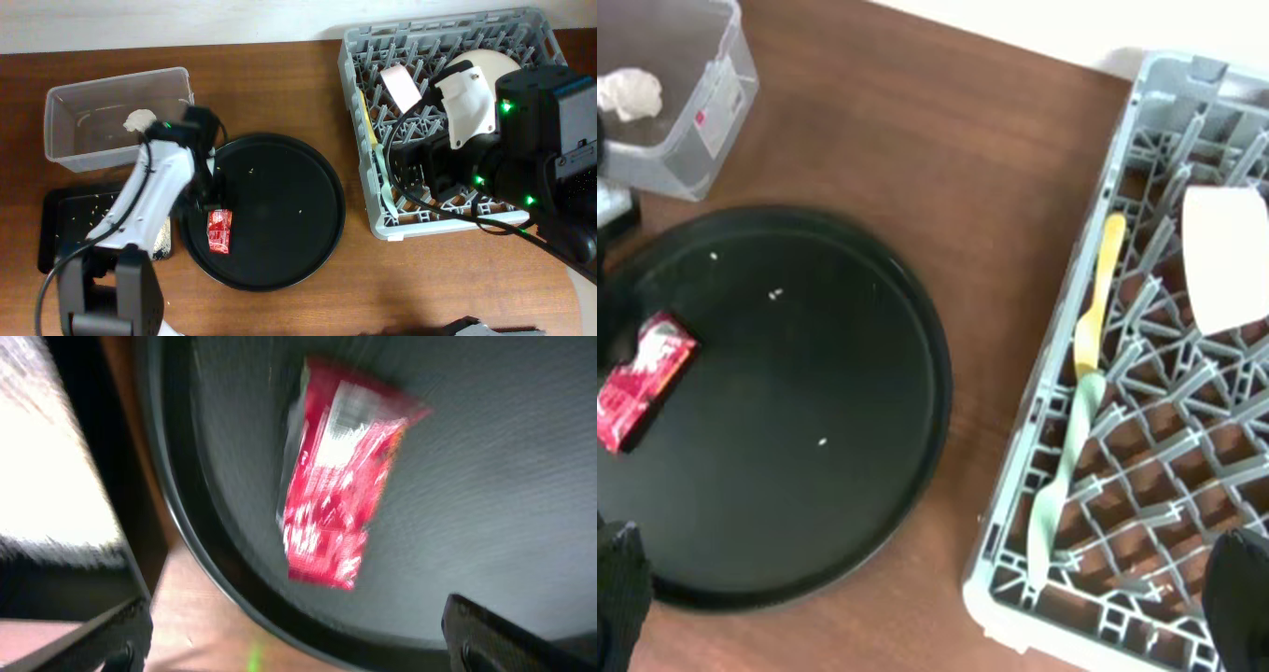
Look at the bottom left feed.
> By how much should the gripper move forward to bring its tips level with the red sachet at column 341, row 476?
6.6 centimeters.
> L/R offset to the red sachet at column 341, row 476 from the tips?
2.0 centimeters right.
